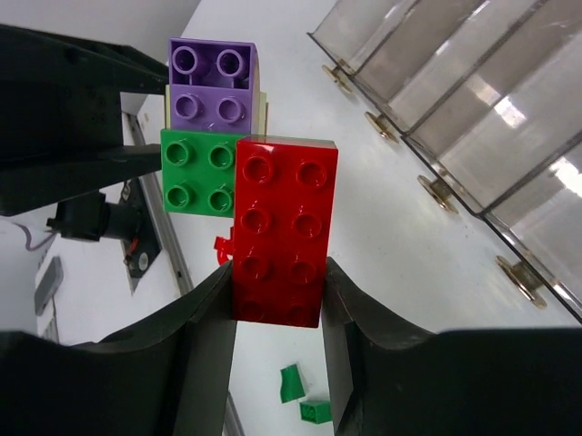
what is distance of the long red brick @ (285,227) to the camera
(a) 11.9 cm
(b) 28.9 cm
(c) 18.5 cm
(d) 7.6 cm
a
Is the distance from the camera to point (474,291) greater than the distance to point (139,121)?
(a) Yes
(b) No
b
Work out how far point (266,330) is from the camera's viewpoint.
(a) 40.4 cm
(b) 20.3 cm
a
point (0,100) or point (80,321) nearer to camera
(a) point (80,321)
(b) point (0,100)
b
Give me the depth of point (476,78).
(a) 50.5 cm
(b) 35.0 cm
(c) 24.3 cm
c
